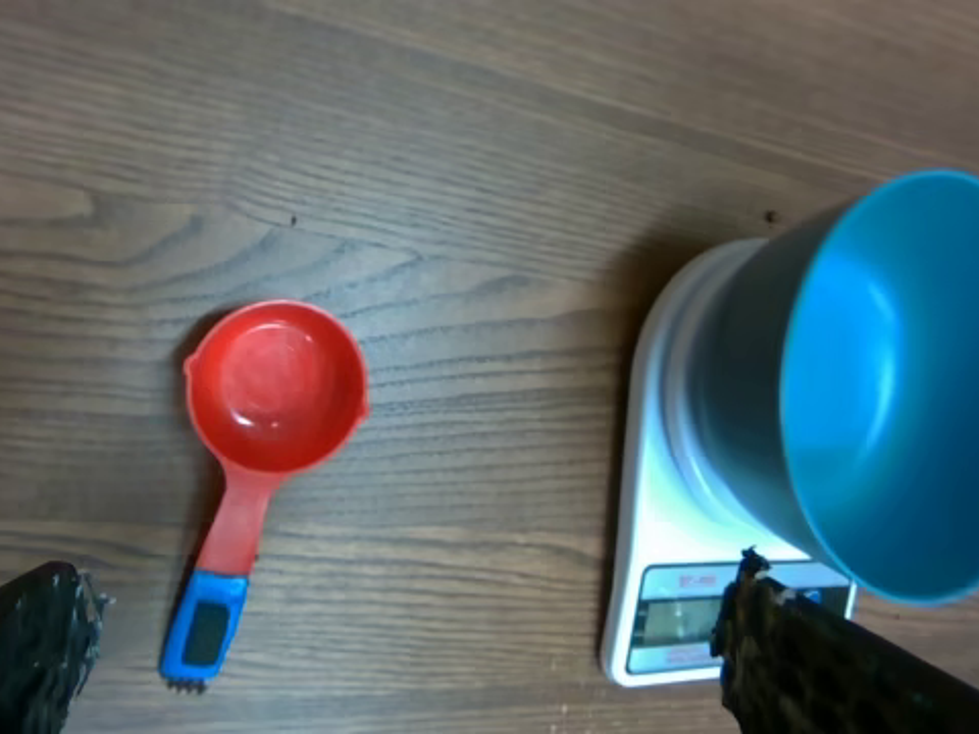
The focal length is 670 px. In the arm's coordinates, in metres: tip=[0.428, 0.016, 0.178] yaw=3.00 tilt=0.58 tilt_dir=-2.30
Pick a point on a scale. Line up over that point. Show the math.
Scale: at (688, 529)
Going straight down, the gripper lands at: (262, 466)
Offset right in the picture ~ 0.198 m
Offset up in the picture ~ -0.037 m
Picture right, in the arm's axes = (cos(yaw), sin(yaw)) = (cos(3.00), sin(3.00)) = (-0.990, 0.141)
Picture up, in the arm's axes = (-sin(yaw), cos(yaw)) = (-0.141, -0.990)
Move = offset right * picture right + offset up * picture up = 0.198 * (-0.990, 0.141) + (-0.037) * (-0.141, -0.990) = (-0.191, 0.065) m
Target = tip + move = (0.428, 0.016) + (-0.191, 0.065) = (0.237, 0.081) m
Length of the move = sqrt((-0.191)**2 + 0.065**2) = 0.202 m
Lined up before moving (within 0.02 m)? 0.202 >= 0.02, so no
